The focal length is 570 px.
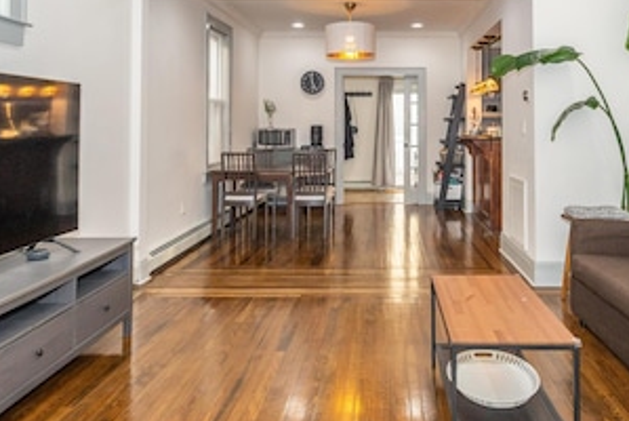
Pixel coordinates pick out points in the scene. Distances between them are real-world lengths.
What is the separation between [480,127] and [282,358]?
512 cm

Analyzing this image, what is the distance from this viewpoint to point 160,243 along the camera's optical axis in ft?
17.3

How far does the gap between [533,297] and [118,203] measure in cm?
316

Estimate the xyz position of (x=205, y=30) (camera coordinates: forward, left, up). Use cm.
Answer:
(621, 116, 198)

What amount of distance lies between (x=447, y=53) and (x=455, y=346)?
24.3 ft

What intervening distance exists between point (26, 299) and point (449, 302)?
1795mm

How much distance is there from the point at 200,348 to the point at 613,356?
227 centimetres

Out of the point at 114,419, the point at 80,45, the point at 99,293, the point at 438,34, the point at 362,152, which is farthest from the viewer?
the point at 362,152

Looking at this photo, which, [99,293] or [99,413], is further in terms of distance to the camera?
[99,293]

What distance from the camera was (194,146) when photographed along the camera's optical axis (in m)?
6.09

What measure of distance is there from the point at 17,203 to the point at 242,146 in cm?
534

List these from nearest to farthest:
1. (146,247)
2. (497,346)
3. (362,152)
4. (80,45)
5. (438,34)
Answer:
(497,346), (80,45), (146,247), (438,34), (362,152)

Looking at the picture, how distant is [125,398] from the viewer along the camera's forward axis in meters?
2.82

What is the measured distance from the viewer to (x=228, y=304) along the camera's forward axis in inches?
164

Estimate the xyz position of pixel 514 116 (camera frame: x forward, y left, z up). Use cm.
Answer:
(517, -193, 90)

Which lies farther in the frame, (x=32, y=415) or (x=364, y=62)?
(x=364, y=62)

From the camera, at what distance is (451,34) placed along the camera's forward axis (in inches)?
336

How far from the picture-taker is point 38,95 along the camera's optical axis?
295 cm

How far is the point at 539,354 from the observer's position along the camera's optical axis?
9.99 feet

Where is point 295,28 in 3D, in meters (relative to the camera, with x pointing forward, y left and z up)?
(8.41, 0.25, 2.77)

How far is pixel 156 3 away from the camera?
4888mm

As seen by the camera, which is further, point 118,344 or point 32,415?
point 118,344

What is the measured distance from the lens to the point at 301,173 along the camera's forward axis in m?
6.53
